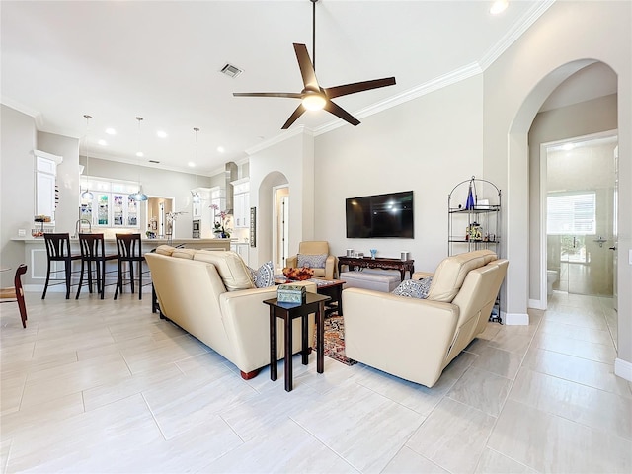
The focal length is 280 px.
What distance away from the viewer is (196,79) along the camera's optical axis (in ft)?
13.1

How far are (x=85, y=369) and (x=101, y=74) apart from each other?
391cm

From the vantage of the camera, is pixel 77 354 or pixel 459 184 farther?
pixel 459 184

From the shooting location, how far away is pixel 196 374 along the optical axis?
7.23 ft

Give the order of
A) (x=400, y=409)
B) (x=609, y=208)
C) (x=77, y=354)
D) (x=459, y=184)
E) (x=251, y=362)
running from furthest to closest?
(x=609, y=208)
(x=459, y=184)
(x=77, y=354)
(x=251, y=362)
(x=400, y=409)

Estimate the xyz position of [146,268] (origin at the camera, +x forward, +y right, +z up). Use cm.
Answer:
(586, -358, -66)

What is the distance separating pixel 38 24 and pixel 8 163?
10.4 ft

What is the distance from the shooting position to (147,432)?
155cm

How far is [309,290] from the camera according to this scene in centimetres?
243

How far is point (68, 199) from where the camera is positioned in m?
6.21

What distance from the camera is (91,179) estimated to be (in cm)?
766

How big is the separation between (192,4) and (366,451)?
12.8ft

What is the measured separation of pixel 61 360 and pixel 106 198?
7039mm

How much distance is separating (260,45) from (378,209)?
3.00m

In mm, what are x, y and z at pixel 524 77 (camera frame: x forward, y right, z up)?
(3094, 2331, 1780)

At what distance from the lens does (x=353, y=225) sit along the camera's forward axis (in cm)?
533

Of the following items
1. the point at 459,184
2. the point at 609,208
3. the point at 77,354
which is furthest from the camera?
the point at 609,208

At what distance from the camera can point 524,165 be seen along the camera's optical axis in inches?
132

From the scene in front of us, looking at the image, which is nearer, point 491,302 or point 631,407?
point 631,407

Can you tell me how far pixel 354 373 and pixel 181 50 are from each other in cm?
405

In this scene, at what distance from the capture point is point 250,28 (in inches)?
119

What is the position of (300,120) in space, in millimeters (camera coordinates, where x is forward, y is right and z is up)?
(5625, -311, 2354)

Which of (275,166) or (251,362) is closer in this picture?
(251,362)
